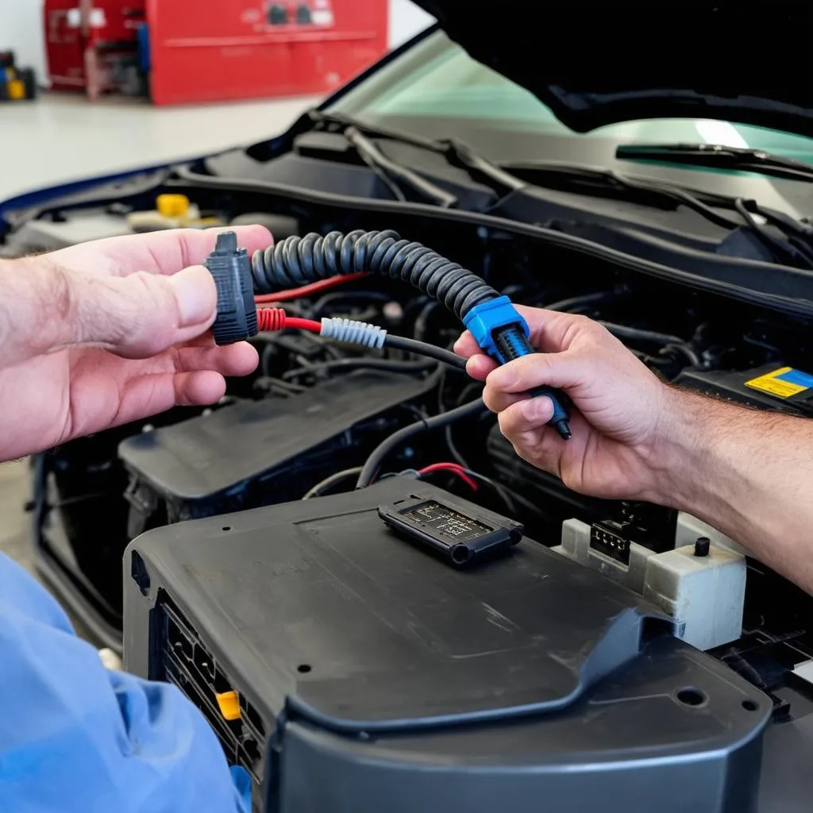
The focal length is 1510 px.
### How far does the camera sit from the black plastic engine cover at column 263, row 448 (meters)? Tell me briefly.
1.54 m, roughly.

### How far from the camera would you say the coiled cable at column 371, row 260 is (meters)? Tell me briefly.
Close to 1.26 m.

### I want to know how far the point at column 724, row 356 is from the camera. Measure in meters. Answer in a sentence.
I'd estimate 1.49 m.

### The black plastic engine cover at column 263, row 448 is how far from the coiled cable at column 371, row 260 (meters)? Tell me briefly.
Just about 0.35 m.

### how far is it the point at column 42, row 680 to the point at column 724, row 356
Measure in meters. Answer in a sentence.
It comes to 0.79 m.

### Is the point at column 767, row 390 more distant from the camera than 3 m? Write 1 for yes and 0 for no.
0

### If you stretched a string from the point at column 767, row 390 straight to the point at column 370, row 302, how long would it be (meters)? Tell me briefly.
About 0.71 m apart.

